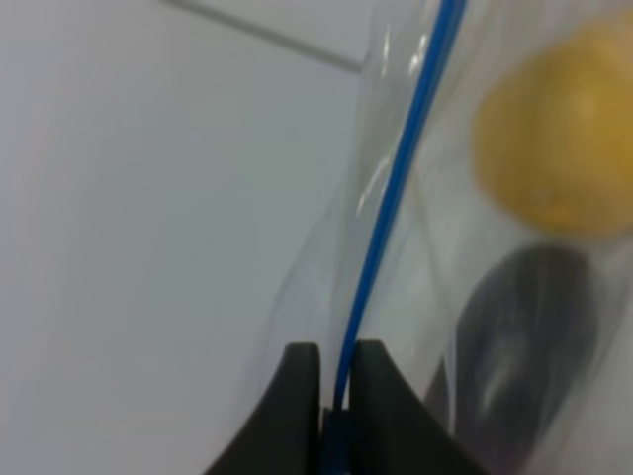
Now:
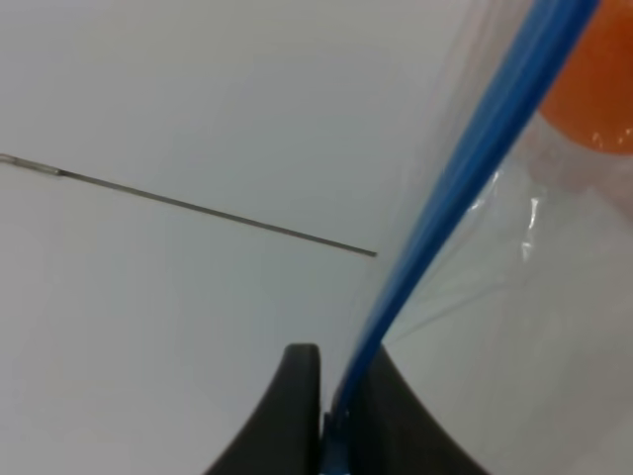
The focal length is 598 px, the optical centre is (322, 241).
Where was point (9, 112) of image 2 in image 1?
out of view
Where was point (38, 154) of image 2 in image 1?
out of view
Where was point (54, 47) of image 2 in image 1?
out of view
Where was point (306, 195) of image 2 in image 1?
out of view
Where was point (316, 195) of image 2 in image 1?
out of view
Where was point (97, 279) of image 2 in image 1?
out of view
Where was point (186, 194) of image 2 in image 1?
out of view
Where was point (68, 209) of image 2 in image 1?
out of view
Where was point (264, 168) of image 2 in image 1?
out of view
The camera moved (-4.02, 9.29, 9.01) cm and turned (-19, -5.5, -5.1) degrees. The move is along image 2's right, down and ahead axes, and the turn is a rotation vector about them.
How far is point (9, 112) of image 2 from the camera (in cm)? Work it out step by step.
In image 1: out of view, so can't triangulate
Depth by eye ≈ 38.6 cm
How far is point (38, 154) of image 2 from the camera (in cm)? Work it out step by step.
In image 1: out of view, so can't triangulate
Depth by eye ≈ 38.6 cm
